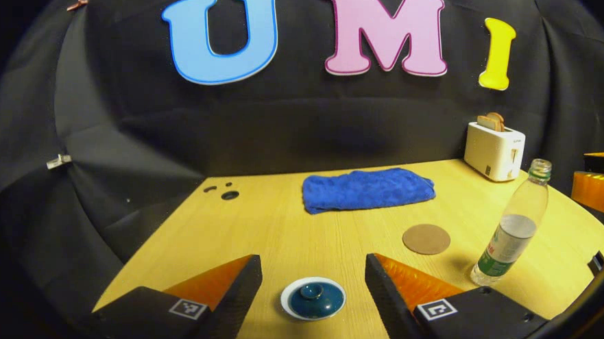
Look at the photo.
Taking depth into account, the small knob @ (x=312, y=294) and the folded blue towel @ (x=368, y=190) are 36.1 cm apart.
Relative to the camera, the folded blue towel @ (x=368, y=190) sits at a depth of 53.1 cm.
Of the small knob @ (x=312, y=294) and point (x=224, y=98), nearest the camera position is the small knob @ (x=312, y=294).
